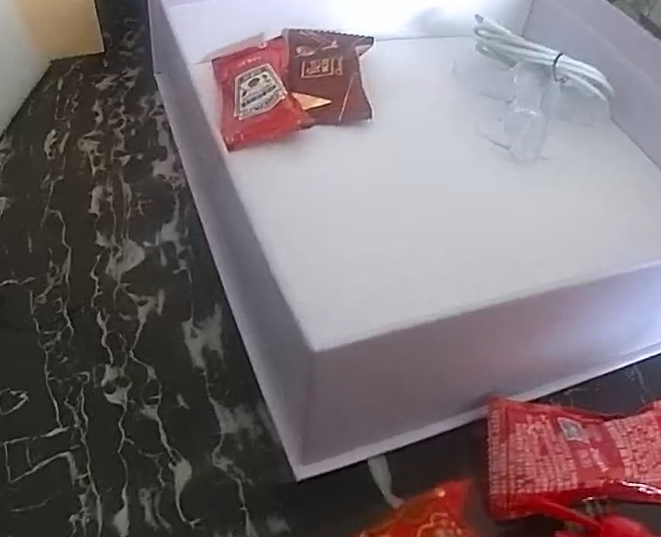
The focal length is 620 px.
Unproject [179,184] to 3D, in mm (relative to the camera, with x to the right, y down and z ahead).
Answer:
(-60, -35, 242)

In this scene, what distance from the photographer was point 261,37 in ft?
0.986

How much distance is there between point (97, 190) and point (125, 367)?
8.8 cm

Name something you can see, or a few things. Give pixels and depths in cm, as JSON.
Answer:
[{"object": "white box", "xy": [497, 350], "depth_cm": 15.1}]

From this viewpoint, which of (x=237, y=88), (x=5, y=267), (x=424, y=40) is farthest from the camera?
(x=424, y=40)

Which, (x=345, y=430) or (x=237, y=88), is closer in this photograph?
(x=345, y=430)

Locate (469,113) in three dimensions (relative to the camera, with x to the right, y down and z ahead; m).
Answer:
(0.065, -0.076, 0.285)

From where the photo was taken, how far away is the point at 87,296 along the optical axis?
0.202m

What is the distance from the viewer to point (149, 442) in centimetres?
16.8

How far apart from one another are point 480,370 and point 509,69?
0.737 ft

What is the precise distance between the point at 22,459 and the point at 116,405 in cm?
3.4

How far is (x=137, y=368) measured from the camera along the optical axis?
0.604 feet

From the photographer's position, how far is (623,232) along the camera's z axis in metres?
0.242

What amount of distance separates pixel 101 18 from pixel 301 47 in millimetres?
117

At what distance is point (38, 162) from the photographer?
9.83 inches

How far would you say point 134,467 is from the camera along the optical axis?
0.162 meters

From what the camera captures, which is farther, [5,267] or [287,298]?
[5,267]

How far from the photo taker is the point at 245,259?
16.6cm
